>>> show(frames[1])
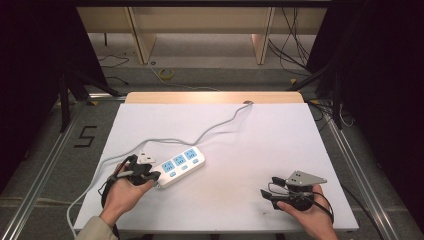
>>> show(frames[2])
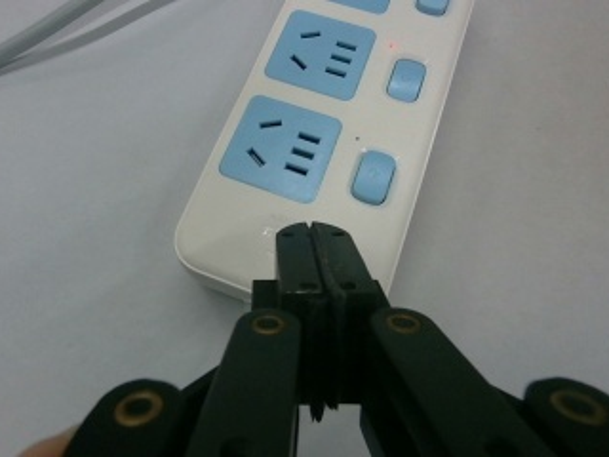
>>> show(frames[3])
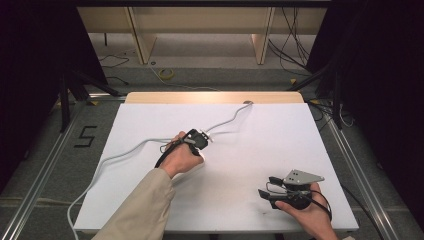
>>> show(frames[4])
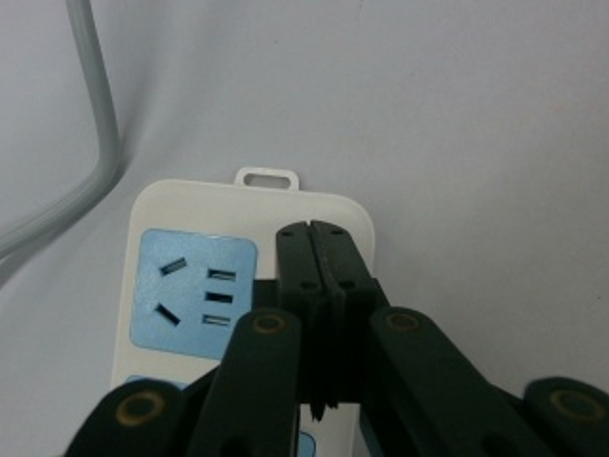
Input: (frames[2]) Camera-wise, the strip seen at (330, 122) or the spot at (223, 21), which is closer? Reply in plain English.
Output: That would be the strip seen at (330, 122).
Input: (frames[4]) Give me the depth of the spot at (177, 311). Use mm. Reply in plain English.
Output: I'd say 113 mm.
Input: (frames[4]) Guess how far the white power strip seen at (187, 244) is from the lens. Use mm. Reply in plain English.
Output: About 114 mm from the camera.
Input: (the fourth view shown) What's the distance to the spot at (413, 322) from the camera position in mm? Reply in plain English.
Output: It's about 73 mm away.
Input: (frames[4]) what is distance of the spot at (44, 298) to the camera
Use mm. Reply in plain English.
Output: Maybe 148 mm.
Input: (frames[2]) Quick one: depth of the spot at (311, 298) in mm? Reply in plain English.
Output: Estimated at 78 mm.
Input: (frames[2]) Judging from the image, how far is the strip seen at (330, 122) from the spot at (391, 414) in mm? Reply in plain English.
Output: 103 mm
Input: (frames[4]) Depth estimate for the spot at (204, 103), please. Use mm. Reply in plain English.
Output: Estimated at 145 mm.
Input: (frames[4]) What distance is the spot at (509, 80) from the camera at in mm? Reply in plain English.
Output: Maybe 137 mm.
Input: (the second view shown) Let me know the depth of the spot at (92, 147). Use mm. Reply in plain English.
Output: Somewhere near 171 mm.
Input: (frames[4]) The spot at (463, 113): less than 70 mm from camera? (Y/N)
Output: N
